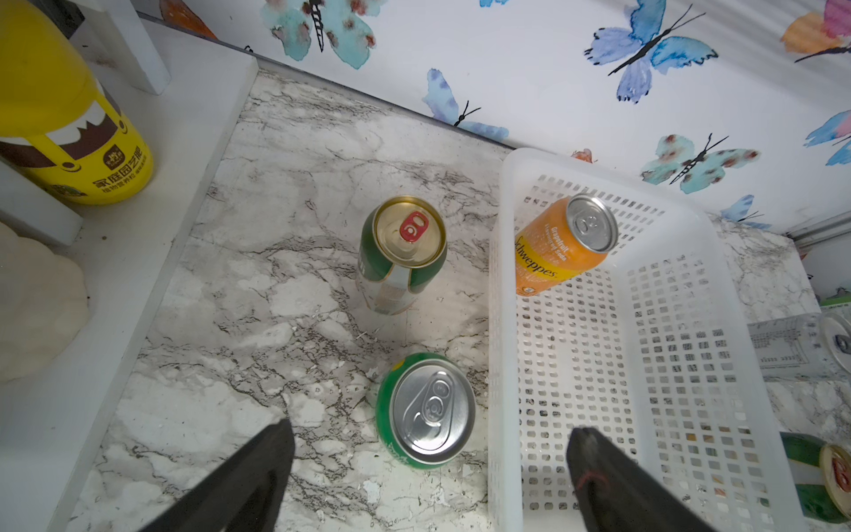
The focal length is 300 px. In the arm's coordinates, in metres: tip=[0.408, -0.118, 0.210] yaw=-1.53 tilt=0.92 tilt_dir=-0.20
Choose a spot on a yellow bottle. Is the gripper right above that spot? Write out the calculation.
Yellow bottle: pixel (93, 156)
Spot straight below the gripper: (386, 427)
Offset right in the image ≈ -0.212 m
Offset up in the image ≈ 0.163 m
Image right, in the arm's axes = (cos(yaw), sin(yaw)) = (cos(-1.53), sin(-1.53)) = (0.041, -0.999)
Image up, in the arm's axes = (-sin(yaw), cos(yaw)) = (0.999, 0.041)
Move = offset right · image right + offset up · image up = -0.212 · (0.041, -0.999) + 0.163 · (0.999, 0.041) = (0.154, 0.218) m
Goal = tip + move = (0.408, -0.118) + (0.154, 0.218) = (0.562, 0.100) m
Length of the move = √(0.154² + 0.218²) = 0.267 m
Lined up (within 0.02 m)? 0.267 ≥ 0.02, so no
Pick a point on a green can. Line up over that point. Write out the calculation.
Green can: pixel (427, 400)
Spot straight below the gripper: (386, 427)
Offset right in the image ≈ 0.023 m
Offset up in the image ≈ 0.014 m
Image right, in the arm's axes = (cos(yaw), sin(yaw)) = (cos(-1.53), sin(-1.53)) = (0.041, -0.999)
Image up, in the arm's axes = (-sin(yaw), cos(yaw)) = (0.999, 0.041)
Move = offset right · image right + offset up · image up = 0.023 · (0.041, -0.999) + 0.014 · (0.999, 0.041) = (0.015, -0.022) m
Goal = tip + move = (0.408, -0.118) + (0.015, -0.022) = (0.423, -0.140) m
Length of the move = √(0.015² + (-0.022)²) = 0.027 m
Lined up already (within 0.02 m)? 0.027 ≥ 0.02, so no
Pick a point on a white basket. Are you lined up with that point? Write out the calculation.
White basket: pixel (627, 350)
Spot straight below the gripper: (386, 427)
Offset right in the image ≈ 0.310 m
Offset up in the image ≈ 0.072 m
Image right, in the arm's axes = (cos(yaw), sin(yaw)) = (cos(-1.53), sin(-1.53)) = (0.041, -0.999)
Image up, in the arm's axes = (-sin(yaw), cos(yaw)) = (0.999, 0.041)
Move = offset right · image right + offset up · image up = 0.310 · (0.041, -0.999) + 0.072 · (0.999, 0.041) = (0.085, -0.307) m
Goal = tip + move = (0.408, -0.118) + (0.085, -0.307) = (0.493, -0.425) m
Length of the move = √(0.085² + (-0.307)²) = 0.319 m
Lined up (within 0.02 m)? 0.319 ≥ 0.02, so no
